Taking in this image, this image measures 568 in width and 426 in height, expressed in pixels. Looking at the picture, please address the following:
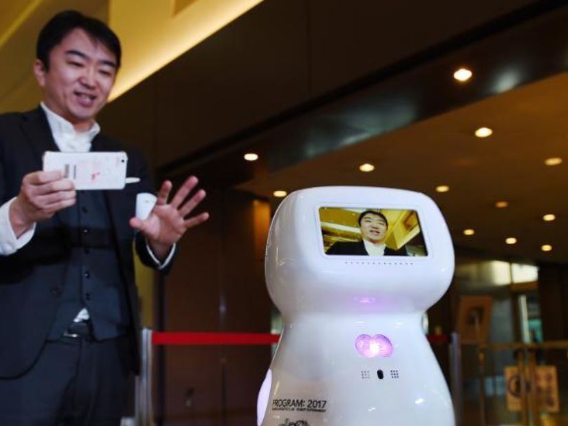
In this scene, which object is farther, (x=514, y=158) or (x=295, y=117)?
(x=514, y=158)

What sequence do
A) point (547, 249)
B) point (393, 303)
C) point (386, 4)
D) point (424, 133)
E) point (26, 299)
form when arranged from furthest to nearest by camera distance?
point (547, 249)
point (424, 133)
point (386, 4)
point (393, 303)
point (26, 299)

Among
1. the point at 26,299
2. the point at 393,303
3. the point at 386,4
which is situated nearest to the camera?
the point at 26,299

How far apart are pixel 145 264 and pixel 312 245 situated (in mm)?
364

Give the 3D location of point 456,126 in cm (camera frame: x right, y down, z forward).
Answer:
(122, -61, 478)

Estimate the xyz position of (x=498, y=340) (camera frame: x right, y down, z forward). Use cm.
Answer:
(242, 143, 766)

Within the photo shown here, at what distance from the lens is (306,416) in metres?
1.24

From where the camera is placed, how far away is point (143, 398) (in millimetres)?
3085

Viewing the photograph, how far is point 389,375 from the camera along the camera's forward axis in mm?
1245

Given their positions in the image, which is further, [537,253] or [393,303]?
[537,253]

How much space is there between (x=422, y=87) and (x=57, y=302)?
2727 millimetres

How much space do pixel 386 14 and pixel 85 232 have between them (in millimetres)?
2565

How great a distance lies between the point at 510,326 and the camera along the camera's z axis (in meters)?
7.75

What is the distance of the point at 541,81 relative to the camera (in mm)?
4105

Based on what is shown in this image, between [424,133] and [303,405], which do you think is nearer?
[303,405]

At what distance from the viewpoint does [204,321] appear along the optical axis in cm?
544

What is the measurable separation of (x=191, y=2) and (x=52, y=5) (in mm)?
1419

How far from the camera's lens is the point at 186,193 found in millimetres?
1248

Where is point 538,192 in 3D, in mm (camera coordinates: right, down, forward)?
(2330, -188, 6239)

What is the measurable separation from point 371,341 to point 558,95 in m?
3.53

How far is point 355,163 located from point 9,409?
15.0 feet

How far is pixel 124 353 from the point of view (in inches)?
48.8

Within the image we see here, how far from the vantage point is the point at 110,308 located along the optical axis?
3.98 feet
